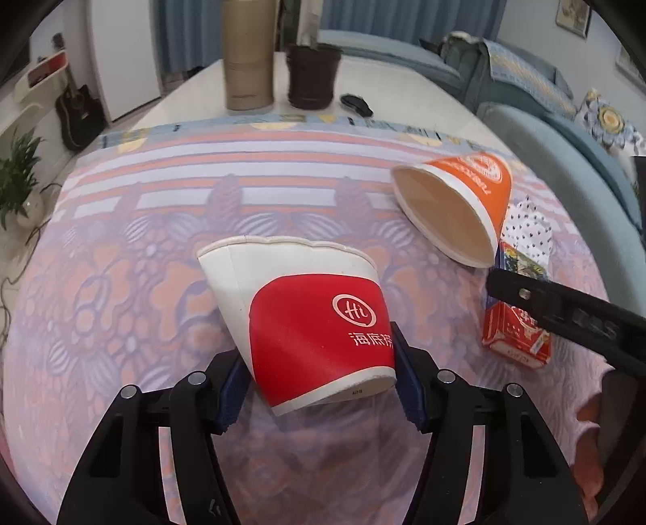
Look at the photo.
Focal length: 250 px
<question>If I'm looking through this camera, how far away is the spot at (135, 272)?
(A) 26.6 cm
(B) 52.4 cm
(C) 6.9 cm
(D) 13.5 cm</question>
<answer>(D) 13.5 cm</answer>
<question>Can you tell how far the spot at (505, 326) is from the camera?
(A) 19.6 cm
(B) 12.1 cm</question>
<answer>(B) 12.1 cm</answer>
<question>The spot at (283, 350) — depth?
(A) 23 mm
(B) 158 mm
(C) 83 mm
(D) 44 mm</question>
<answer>(C) 83 mm</answer>
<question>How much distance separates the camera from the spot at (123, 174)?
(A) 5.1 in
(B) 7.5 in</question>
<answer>(B) 7.5 in</answer>
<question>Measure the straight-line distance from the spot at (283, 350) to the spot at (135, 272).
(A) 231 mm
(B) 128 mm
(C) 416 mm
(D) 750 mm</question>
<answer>(B) 128 mm</answer>
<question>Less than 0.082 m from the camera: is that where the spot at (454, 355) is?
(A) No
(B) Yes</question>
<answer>(A) No</answer>
